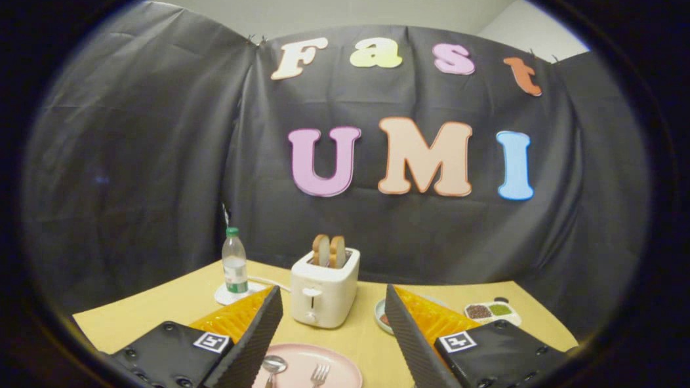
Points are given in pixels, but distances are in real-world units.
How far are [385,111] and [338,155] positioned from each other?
0.905 feet

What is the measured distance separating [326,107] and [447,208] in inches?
26.00

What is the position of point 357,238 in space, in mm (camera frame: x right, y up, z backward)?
(47, -195, -799)

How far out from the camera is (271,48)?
0.932m

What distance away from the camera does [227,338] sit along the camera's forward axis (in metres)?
0.060

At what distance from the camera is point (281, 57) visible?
0.921 meters

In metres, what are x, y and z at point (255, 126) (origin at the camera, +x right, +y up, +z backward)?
(-0.424, 0.374, -0.921)

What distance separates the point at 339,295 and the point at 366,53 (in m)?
1.092

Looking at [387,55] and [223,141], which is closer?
[387,55]

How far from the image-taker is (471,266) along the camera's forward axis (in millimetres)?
666

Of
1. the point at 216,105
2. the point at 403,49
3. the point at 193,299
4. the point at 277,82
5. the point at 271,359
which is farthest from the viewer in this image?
the point at 277,82

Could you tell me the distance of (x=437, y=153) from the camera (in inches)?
28.45

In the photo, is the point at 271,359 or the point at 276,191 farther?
the point at 276,191

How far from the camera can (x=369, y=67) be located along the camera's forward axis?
2.599ft

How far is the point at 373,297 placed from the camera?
0.556m

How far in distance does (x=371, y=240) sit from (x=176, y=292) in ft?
2.295

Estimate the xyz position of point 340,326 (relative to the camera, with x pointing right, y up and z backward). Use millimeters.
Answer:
(-8, -350, -409)

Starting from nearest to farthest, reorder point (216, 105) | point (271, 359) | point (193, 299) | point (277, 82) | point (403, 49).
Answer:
point (271, 359) → point (193, 299) → point (403, 49) → point (216, 105) → point (277, 82)

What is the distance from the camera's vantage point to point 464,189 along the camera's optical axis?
2.277ft

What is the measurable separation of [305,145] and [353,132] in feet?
0.675

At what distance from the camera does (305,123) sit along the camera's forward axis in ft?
2.829

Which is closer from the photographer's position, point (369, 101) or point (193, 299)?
point (193, 299)

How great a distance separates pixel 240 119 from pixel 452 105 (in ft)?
3.130
